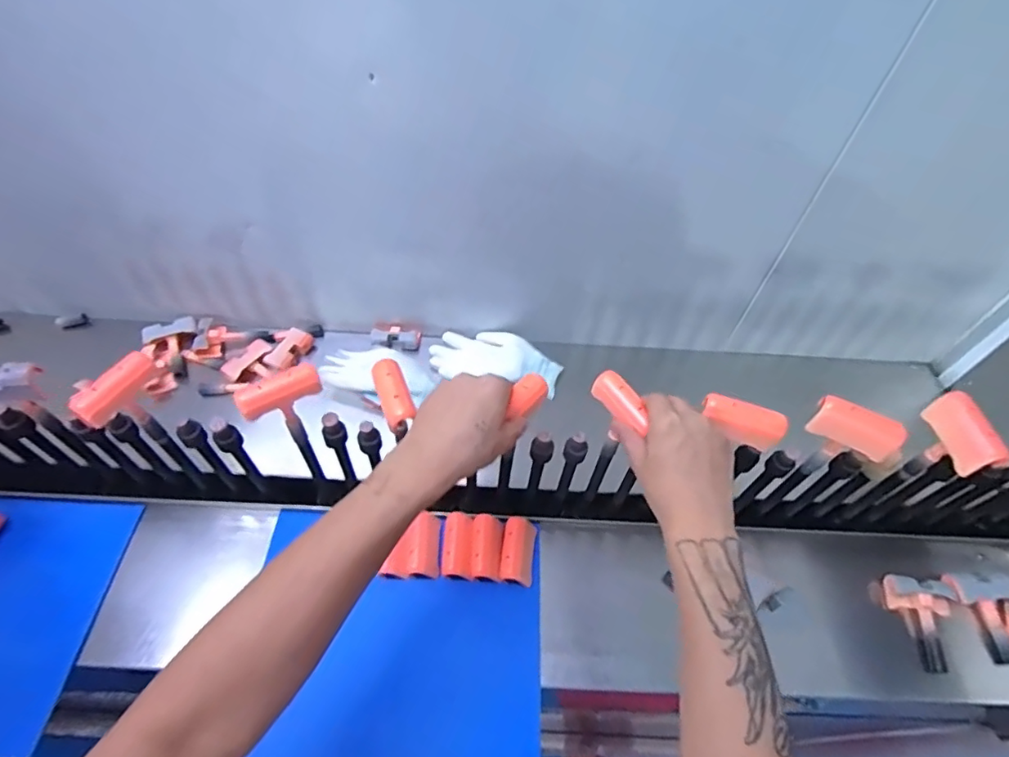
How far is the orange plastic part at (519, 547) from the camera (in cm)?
67.1
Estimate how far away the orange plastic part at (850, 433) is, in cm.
53.4
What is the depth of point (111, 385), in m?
0.498
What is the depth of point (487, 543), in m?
0.660
